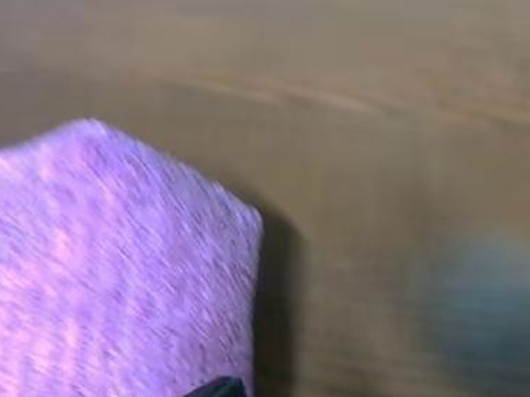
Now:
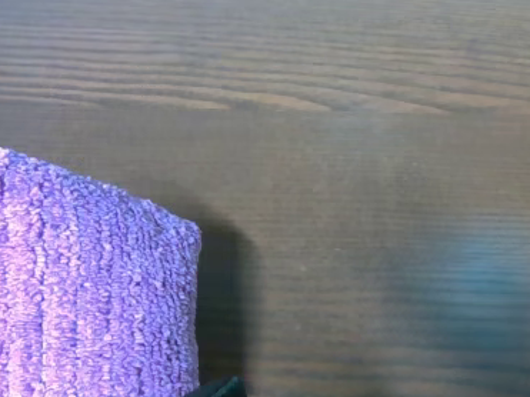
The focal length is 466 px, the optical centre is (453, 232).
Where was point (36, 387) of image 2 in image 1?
[112, 354]
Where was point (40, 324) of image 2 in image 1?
[120, 293]
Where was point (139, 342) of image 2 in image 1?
[205, 320]
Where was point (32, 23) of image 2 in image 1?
[114, 5]
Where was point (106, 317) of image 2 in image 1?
[178, 293]
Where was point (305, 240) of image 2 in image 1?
[349, 236]
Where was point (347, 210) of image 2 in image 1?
[392, 212]
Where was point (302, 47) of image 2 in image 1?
[360, 49]
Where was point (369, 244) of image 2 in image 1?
[409, 247]
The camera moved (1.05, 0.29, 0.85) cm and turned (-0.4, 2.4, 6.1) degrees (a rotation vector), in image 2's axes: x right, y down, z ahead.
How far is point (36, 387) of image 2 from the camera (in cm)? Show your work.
Same point in image 1: (112, 354)
Lens distortion: too large to triangulate
Depth by eye: about 12.7 cm
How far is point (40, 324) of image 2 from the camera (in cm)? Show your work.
Same point in image 1: (120, 293)
Lens distortion: too large to triangulate
Depth by eye: about 12.9 cm
